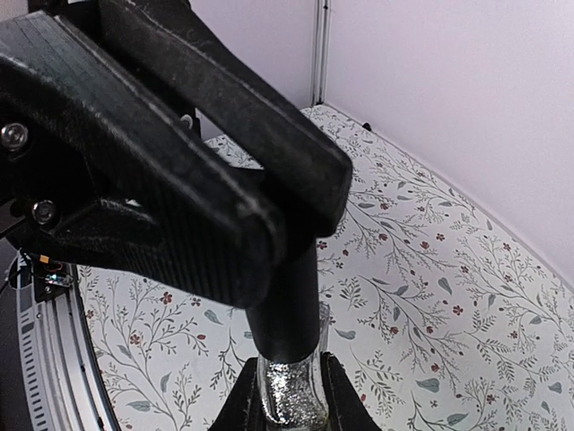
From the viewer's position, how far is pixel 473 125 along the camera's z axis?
503 mm

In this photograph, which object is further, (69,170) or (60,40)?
(69,170)

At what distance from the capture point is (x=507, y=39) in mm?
367

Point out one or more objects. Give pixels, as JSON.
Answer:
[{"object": "small glass bottle", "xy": [287, 386]}]

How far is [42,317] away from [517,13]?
91.2 cm

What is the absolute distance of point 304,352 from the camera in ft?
0.21

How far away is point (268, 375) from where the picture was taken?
6.7cm

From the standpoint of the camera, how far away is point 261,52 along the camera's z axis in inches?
26.98

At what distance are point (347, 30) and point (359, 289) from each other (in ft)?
2.03

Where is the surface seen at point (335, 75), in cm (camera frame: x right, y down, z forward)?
(13.2, -37.8, 77.7)

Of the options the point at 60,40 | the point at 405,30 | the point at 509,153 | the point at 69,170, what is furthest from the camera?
the point at 405,30

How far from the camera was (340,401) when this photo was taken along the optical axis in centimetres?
6.5

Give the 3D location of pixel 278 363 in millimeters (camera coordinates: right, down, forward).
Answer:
(-2, 34, 64)

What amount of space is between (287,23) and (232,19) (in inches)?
6.06

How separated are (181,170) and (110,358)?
422mm

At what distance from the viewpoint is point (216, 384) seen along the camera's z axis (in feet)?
1.06

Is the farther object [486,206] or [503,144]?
[486,206]

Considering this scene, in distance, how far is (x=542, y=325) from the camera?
35.1 centimetres
